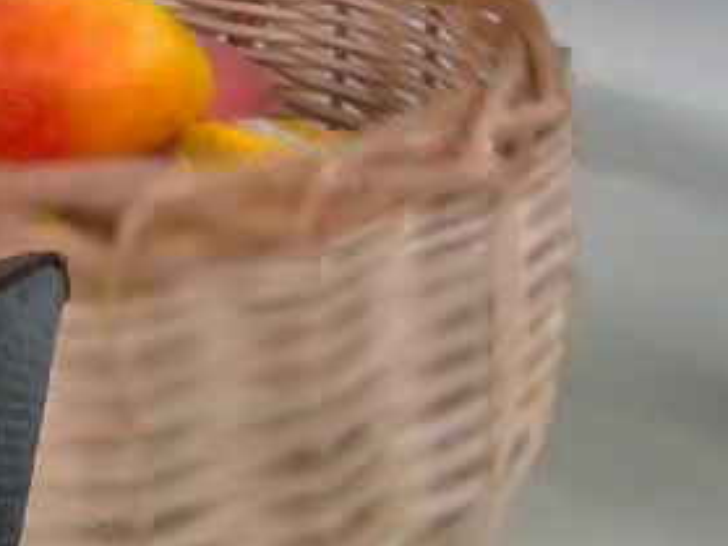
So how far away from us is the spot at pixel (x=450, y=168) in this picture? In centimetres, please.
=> 17.2 cm.
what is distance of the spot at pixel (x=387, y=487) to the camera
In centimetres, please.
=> 19.8 cm.
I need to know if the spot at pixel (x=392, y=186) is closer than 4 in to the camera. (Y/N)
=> N.
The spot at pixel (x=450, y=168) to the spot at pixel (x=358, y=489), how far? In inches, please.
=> 2.5 in.
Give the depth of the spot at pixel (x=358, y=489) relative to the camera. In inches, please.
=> 7.6 in.
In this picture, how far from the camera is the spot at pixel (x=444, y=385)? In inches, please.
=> 7.6 in.
